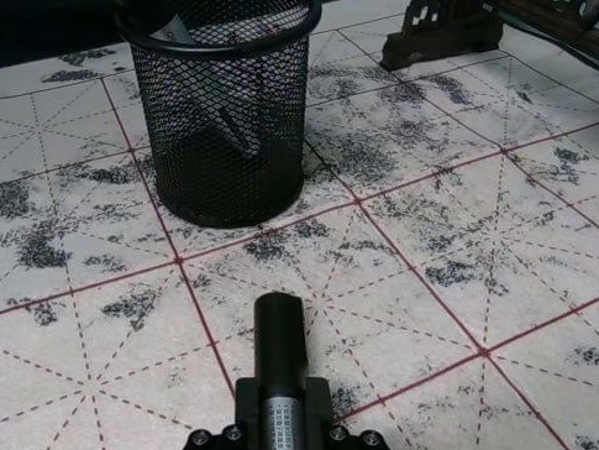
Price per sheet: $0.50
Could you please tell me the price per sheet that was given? The price given is $0.50 per sheet.
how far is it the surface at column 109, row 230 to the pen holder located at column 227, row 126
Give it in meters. 0.089
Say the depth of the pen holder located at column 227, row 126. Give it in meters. 0.214
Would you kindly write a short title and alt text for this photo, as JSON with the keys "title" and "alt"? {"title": "Practice Grid Tabletop", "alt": "A black round container stands on a pale surface marked with a red grid, dashed lines and dark smudges, with a black gripper in the foreground."}
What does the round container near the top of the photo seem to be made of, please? It seems to be made of metal mesh.
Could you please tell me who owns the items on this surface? I'm afraid the photo can't show who owns them.
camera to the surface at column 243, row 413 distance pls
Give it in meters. 0.149
